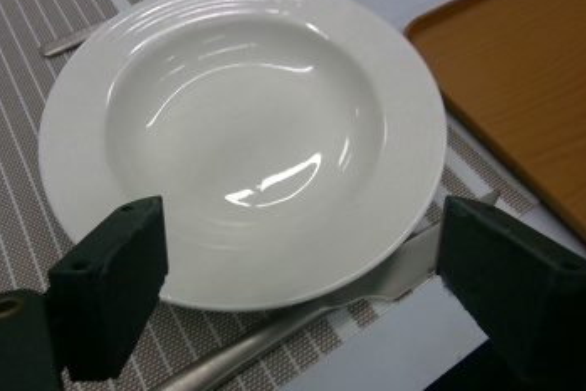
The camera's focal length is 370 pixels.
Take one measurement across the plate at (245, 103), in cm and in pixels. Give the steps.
Actual size ~ 20.8 cm
Edge pixels: (39, 149), (444, 149)
Size in the image = 444 - 39 = 405 px
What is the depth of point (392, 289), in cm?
18.9
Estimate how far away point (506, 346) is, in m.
0.072
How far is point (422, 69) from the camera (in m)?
0.210
